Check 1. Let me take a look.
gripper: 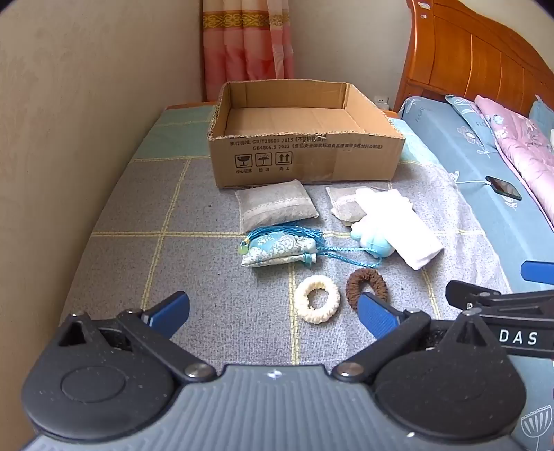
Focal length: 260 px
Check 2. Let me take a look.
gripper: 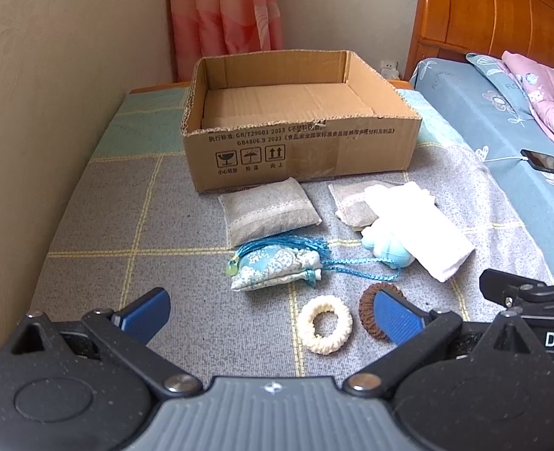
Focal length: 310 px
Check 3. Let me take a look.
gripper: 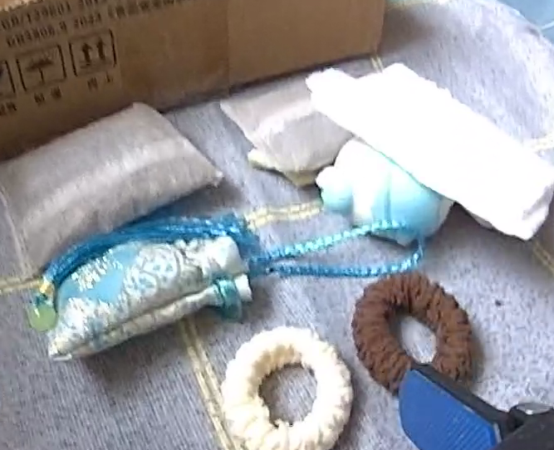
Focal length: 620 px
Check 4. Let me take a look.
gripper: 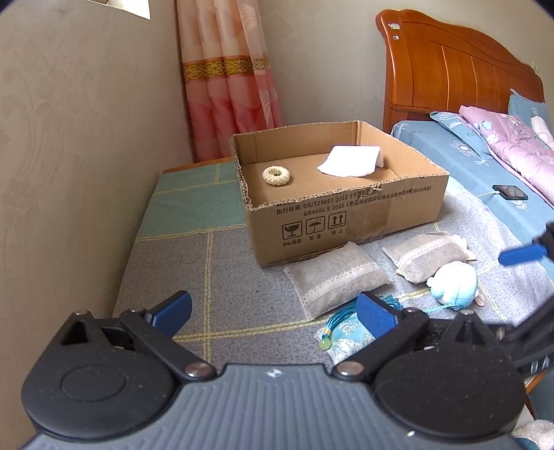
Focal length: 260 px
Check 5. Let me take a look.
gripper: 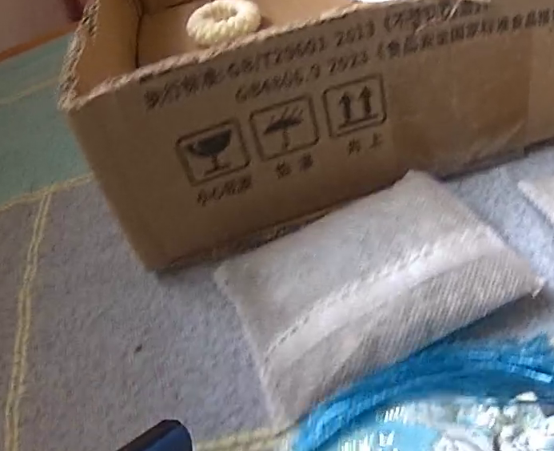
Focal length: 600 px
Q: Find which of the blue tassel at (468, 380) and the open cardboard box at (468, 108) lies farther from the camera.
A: the open cardboard box
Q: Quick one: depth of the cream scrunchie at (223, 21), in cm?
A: approx. 31.3 centimeters
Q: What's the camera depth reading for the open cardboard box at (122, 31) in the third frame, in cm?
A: approx. 26.6 centimeters
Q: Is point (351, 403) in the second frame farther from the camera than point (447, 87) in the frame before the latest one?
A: no
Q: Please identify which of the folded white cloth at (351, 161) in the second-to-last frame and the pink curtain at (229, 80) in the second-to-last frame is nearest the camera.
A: the folded white cloth
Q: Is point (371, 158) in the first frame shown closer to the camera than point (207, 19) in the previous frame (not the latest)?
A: yes
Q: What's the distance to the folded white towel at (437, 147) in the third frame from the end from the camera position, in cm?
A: approx. 22.8 centimeters
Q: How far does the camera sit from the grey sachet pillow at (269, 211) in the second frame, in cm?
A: approx. 29.6 centimeters
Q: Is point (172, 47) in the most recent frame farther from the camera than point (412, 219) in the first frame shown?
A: yes
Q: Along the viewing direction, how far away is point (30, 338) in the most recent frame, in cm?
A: approx. 21.7 centimeters
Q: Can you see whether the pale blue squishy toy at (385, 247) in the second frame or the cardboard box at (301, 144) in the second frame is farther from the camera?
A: the cardboard box
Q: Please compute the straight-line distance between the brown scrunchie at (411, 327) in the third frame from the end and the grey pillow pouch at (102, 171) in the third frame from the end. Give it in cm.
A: approx. 13.8 centimeters
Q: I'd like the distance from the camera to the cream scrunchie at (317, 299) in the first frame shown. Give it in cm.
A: approx. 24.1 centimeters
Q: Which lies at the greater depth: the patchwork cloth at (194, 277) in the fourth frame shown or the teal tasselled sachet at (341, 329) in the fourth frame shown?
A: the patchwork cloth
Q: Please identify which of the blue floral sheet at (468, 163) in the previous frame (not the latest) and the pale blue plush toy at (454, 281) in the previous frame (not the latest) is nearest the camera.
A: the pale blue plush toy
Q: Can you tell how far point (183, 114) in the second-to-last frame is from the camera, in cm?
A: approx. 74.0 centimeters
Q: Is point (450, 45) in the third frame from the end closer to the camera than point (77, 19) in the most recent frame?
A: yes
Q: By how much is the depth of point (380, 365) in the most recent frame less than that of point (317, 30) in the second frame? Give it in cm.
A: 98.2 centimeters
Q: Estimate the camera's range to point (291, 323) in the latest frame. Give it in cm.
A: approx. 18.1 centimeters
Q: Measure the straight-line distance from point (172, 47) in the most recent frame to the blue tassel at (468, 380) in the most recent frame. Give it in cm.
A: approx. 26.4 centimeters
